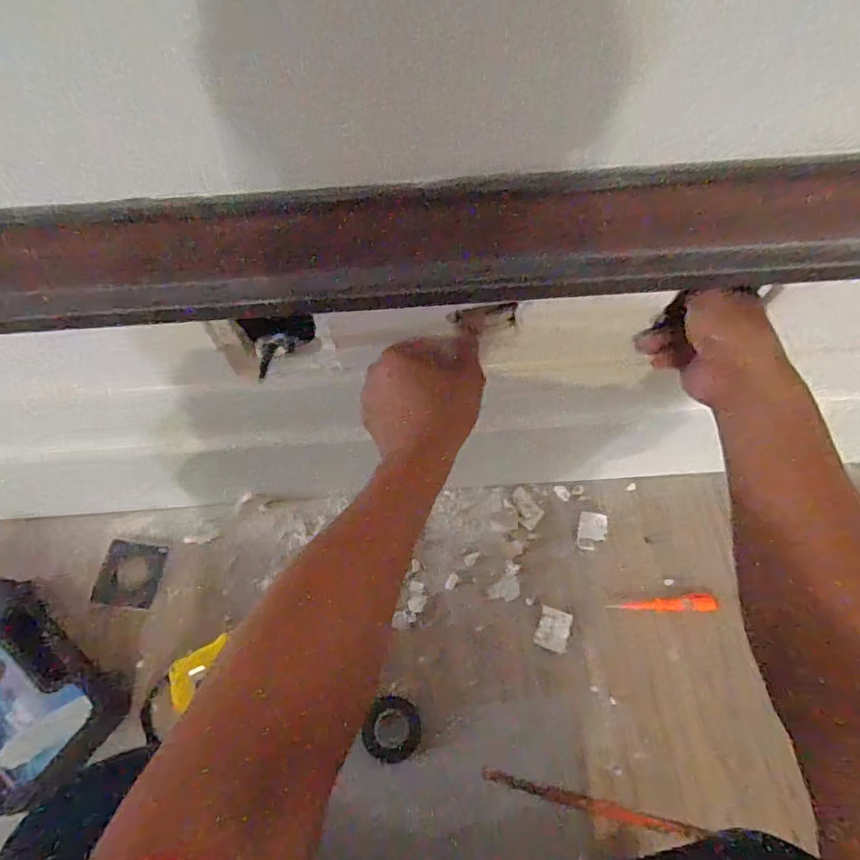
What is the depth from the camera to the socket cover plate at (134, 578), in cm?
69.4
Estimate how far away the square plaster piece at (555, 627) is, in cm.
65.2
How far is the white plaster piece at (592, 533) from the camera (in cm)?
69.7
